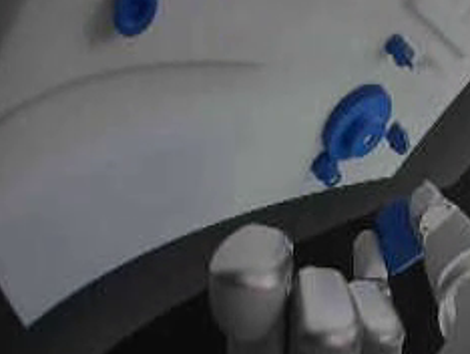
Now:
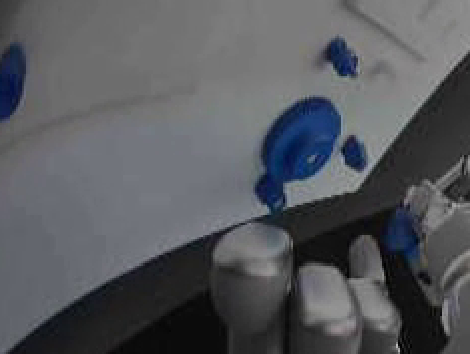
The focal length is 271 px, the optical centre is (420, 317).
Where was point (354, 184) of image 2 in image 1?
[396, 166]
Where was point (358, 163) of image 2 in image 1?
[400, 148]
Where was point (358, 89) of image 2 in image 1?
[408, 79]
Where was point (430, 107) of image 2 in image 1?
[462, 99]
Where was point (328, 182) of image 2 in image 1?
[377, 162]
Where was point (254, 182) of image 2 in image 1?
[313, 159]
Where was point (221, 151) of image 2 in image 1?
[290, 126]
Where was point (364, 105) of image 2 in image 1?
[412, 94]
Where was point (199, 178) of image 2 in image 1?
[267, 149]
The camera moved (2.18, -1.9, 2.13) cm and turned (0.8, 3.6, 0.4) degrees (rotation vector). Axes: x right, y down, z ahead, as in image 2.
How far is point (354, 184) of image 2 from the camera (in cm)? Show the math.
Match in image 1: (396, 166)
Lens distortion: too large to triangulate
Depth: about 31.4 cm
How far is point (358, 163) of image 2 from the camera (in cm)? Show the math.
Match in image 1: (400, 148)
Lens distortion: too large to triangulate
Depth: about 22.1 cm
